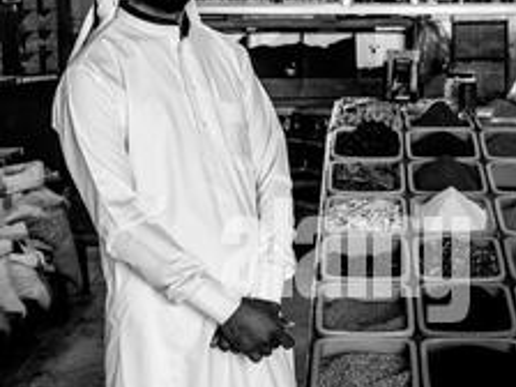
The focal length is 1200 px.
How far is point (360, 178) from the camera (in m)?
3.945
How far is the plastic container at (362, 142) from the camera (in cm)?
410.4
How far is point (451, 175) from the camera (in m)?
3.905
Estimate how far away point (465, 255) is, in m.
3.460
